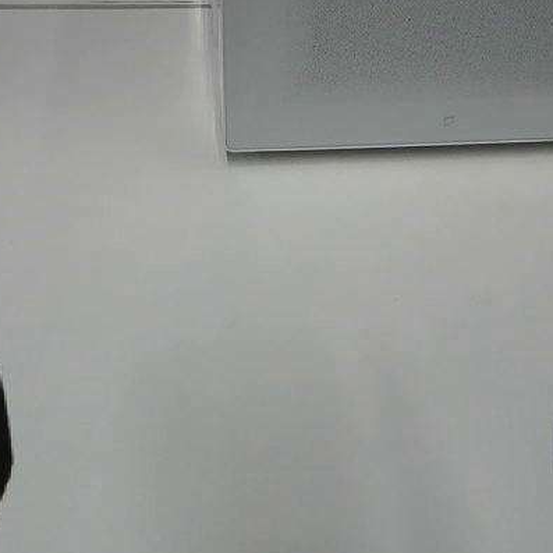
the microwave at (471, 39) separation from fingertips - 41.3 cm
